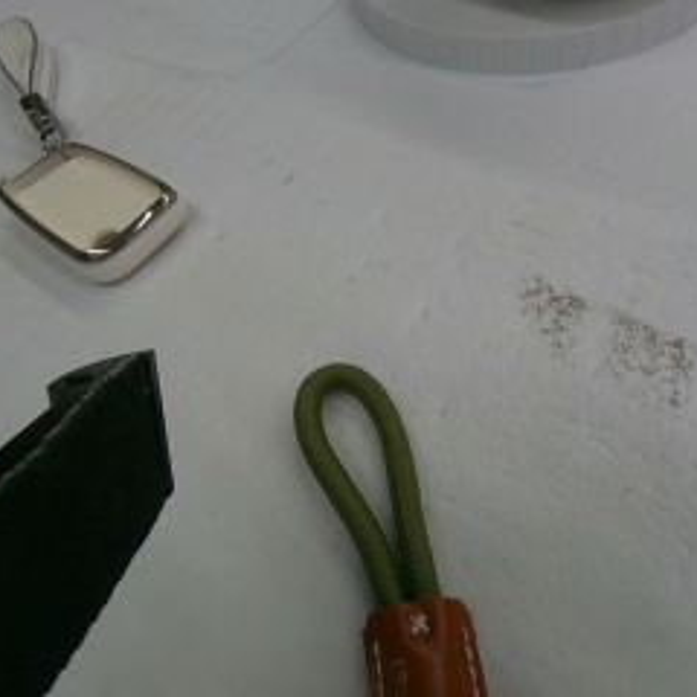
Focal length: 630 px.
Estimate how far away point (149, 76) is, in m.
0.281
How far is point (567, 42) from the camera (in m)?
0.230
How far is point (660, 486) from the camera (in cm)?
14.7
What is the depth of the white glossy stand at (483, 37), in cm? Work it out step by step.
Real size ≈ 11.5 cm
Edge pixels: (378, 37), (672, 37)
Size in pixels = 672 - 378 = 294 px
Depth = focal length * real size / size in pixels = 630 * 11.5 / 294 = 24.6 cm
